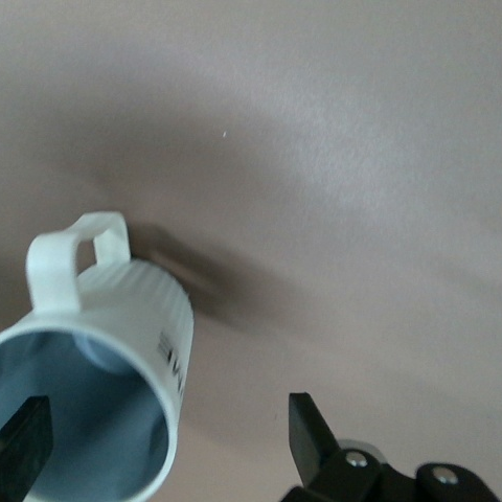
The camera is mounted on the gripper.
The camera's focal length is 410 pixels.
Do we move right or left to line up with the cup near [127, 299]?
left
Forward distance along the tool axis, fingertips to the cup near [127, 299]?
1.2 cm
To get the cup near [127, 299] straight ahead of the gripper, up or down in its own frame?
up
